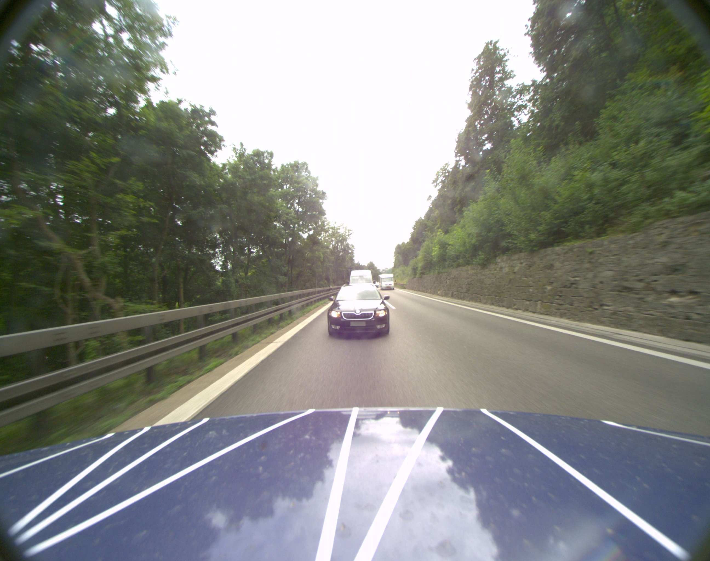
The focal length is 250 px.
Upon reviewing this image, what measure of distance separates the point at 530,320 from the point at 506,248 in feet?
17.1

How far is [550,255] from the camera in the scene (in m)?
9.53

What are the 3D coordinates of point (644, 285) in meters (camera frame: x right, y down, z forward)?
(7.12, 0.05, 6.15)

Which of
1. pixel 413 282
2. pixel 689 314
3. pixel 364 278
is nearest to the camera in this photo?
pixel 689 314

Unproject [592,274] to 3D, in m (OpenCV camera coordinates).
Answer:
(7.21, -0.27, 7.62)

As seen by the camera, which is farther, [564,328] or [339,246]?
[339,246]

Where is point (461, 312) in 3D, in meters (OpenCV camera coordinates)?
(5.11, 1.40, 12.08)

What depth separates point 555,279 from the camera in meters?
8.97

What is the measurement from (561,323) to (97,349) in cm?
1120

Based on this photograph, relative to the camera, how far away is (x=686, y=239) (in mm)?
5542

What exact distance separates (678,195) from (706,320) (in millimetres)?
2863

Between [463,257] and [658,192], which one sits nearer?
[658,192]

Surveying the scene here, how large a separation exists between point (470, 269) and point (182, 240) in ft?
57.3

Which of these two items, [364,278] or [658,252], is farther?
[364,278]

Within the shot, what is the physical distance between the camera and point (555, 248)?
9822 mm

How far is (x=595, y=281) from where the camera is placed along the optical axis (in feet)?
24.5

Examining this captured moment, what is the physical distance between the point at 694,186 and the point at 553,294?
13.6 ft

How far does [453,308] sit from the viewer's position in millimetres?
13858

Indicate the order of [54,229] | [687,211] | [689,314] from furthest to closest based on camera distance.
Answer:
1. [54,229]
2. [687,211]
3. [689,314]

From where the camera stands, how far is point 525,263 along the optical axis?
1099 cm

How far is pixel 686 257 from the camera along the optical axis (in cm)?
547

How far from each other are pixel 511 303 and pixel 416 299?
369 inches

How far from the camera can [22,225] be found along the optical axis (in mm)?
5085
